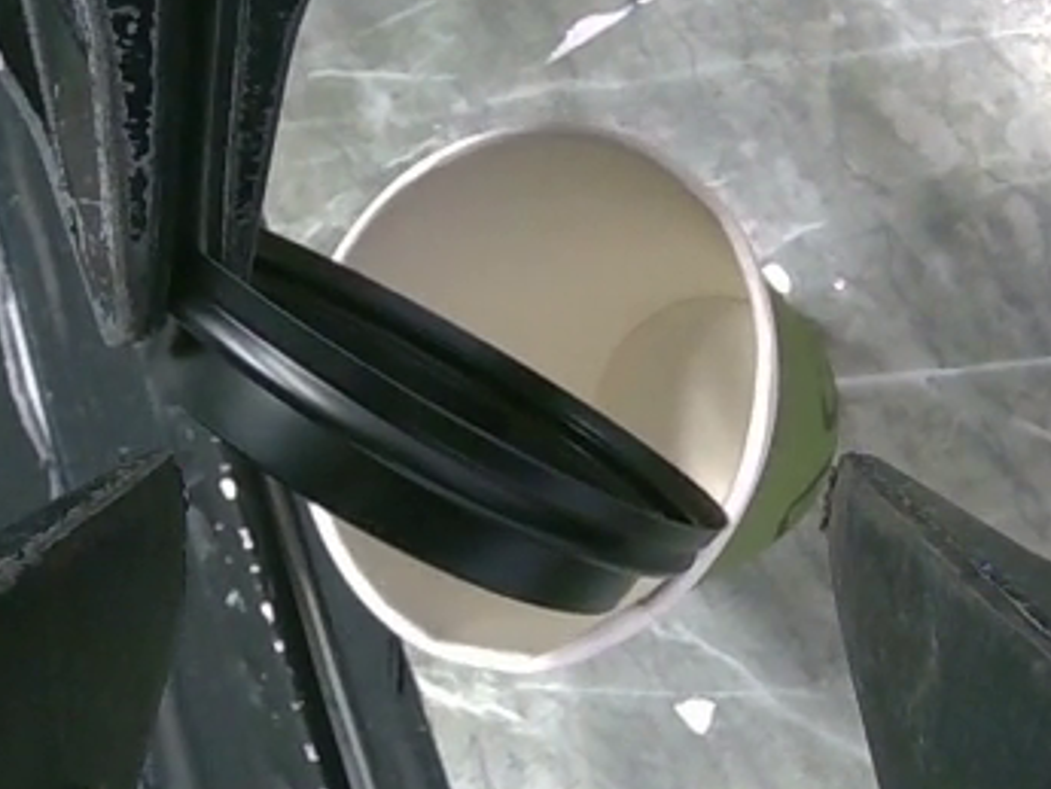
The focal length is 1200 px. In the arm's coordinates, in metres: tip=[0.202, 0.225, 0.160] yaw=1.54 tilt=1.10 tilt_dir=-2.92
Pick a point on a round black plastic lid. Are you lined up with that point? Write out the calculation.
Round black plastic lid: pixel (360, 400)
Going straight down, the gripper lands at: (506, 482)
Error right in the image: about -0.007 m
Error up in the image: about 0.009 m
Image right, in the arm's axes = (cos(yaw), sin(yaw)) = (cos(1.54), sin(1.54)) = (0.031, 1.000)
Image up, in the arm's axes = (-sin(yaw), cos(yaw)) = (-1.000, 0.031)
Move = error right * image right + error up * image up = -0.007 * (0.031, 1.000) + 0.009 * (-1.000, 0.031) = (-0.009, -0.007) m
Target = tip + move = (0.202, 0.225) + (-0.009, -0.007) = (0.193, 0.218) m
Length of the move = sqrt((-0.009)^2 + (-0.007)^2) = 0.011 m
Lined up (within 0.02 m)? 0.011 < 0.02, so yes
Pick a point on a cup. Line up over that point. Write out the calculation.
Cup: pixel (516, 196)
Going straight down, the gripper lands at: (506, 482)
Error right in the image: about -0.027 m
Error up in the image: about 0.054 m
Image right, in the arm's axes = (cos(yaw), sin(yaw)) = (cos(1.54), sin(1.54)) = (0.031, 1.000)
Image up, in the arm's axes = (-sin(yaw), cos(yaw)) = (-1.000, 0.031)
Move = error right * image right + error up * image up = -0.027 * (0.031, 1.000) + 0.054 * (-1.000, 0.031) = (-0.055, -0.025) m
Target = tip + move = (0.202, 0.225) + (-0.055, -0.025) = (0.147, 0.200) m
Length of the move = sqrt((-0.055)^2 + (-0.025)^2) = 0.060 m
Lined up to begin with (within 0.02 m)? 0.060 >= 0.02, so no
